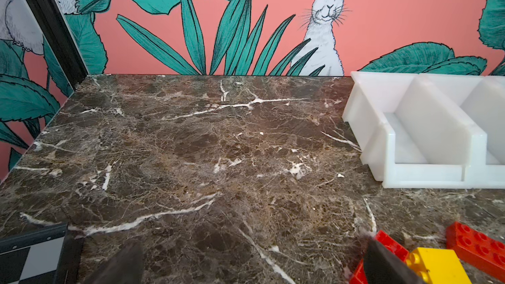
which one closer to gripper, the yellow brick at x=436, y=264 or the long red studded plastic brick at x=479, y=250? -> yellow brick
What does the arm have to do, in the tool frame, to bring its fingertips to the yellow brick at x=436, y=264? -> 7.3 inches to the right, 5.2 inches down, 3.2 inches forward
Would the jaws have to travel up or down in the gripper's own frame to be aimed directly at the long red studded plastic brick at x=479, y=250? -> down
